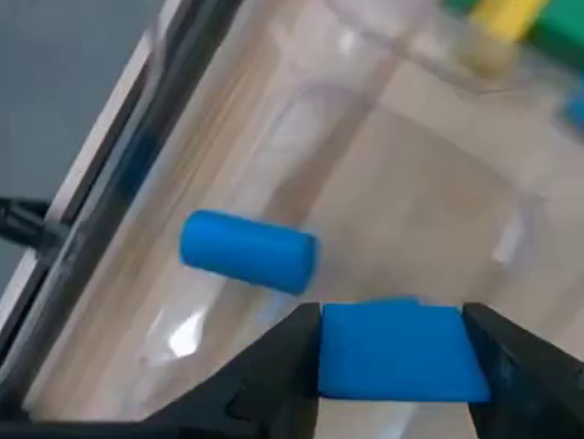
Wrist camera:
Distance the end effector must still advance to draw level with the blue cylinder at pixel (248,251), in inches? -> around 4.8 inches
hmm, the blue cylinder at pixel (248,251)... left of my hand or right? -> left
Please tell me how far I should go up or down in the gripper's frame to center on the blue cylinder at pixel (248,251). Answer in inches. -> down: 1.1 inches
